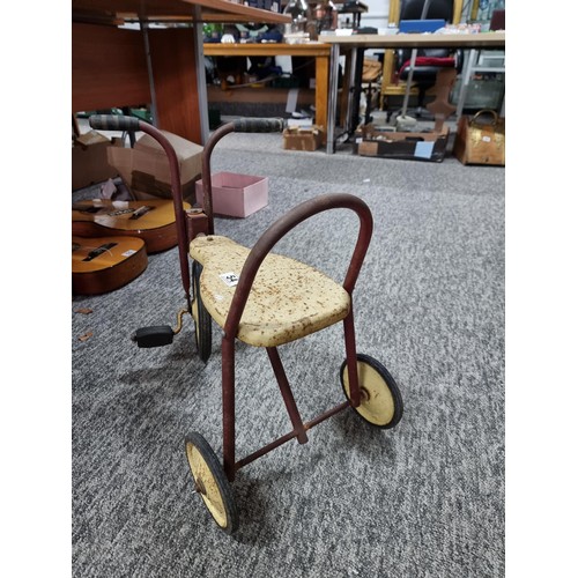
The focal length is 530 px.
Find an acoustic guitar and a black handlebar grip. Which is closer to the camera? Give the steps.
Acoustic guitar: at (128, 221), depth ≈ 197.6 cm
Black handlebar grip: at (258, 125), depth ≈ 121.5 cm
Comparison: 121.5 < 197.6
Closer to the camera: black handlebar grip
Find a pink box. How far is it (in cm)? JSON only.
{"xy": [236, 193], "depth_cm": 219.9}
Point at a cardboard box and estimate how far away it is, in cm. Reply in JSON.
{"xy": [401, 143], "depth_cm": 319.0}
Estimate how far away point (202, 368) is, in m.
1.414
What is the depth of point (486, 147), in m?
3.012
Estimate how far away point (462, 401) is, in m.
1.315
